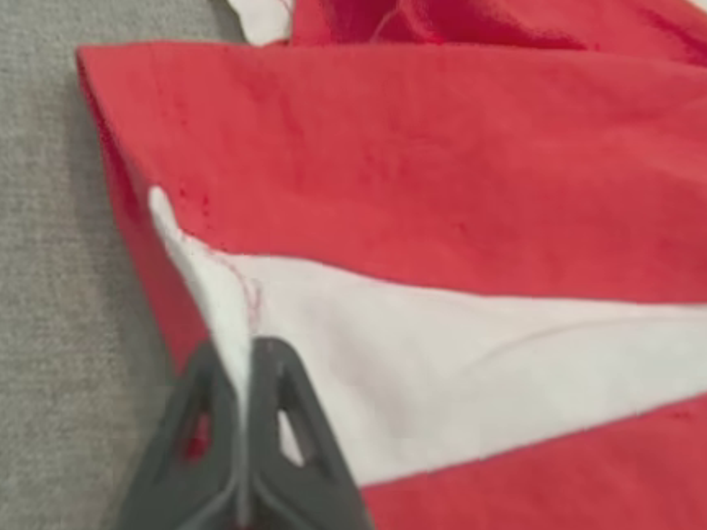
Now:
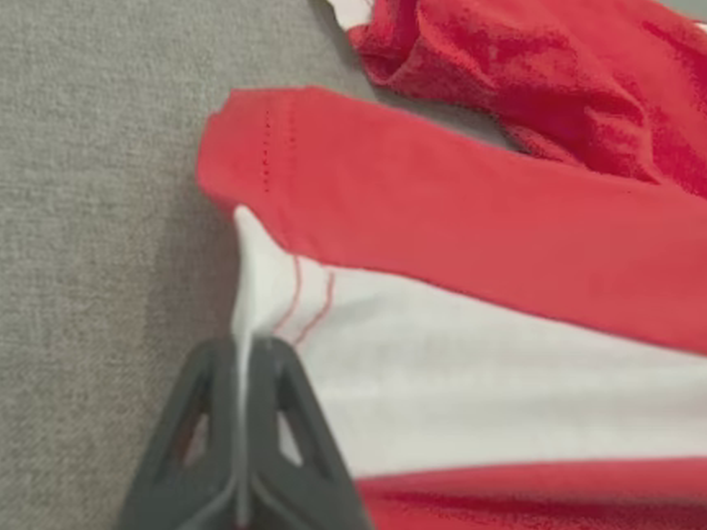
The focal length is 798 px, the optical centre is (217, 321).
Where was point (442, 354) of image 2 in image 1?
out of view
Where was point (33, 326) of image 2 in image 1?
out of view
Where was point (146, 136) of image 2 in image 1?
out of view
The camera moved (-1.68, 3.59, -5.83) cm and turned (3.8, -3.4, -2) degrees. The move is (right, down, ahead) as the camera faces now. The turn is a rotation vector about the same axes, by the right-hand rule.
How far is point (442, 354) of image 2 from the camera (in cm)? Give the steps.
Same point in image 1: out of view, so can't triangulate
Estimated depth ≈ 12.6 cm
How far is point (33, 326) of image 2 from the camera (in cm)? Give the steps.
Same point in image 1: out of view, so can't triangulate
Estimated depth ≈ 14.1 cm
